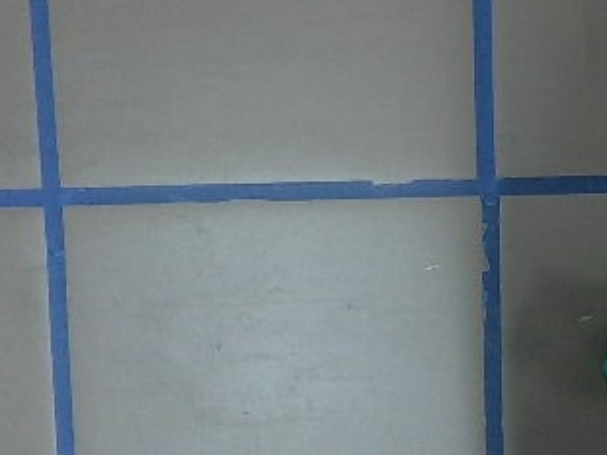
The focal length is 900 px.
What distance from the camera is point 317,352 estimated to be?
511mm

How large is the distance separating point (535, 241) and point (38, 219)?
0.275m

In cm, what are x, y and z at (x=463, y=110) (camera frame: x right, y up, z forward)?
(8.6, 6.3, 48.1)

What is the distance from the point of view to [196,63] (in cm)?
50.1

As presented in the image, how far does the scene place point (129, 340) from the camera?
527 mm

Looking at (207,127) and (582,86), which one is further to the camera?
(207,127)

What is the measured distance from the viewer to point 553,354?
19.33 inches

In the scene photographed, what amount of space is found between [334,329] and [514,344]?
100 mm

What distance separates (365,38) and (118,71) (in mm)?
136

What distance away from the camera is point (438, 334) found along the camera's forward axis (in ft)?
1.639

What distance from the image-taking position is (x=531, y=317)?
490 millimetres

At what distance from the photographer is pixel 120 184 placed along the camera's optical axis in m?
0.516

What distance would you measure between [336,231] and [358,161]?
0.133 ft

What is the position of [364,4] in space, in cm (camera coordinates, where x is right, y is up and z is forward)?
(3.2, 12.0, 48.2)

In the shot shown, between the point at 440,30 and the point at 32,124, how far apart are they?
229 mm

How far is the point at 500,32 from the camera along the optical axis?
473mm

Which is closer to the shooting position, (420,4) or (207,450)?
(420,4)

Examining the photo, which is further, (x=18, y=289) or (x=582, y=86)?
(x=18, y=289)

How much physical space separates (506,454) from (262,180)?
8.02 inches

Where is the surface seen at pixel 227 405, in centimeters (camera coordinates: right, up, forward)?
(-4.1, -9.9, 52.3)

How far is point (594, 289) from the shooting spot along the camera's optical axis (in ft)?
1.584
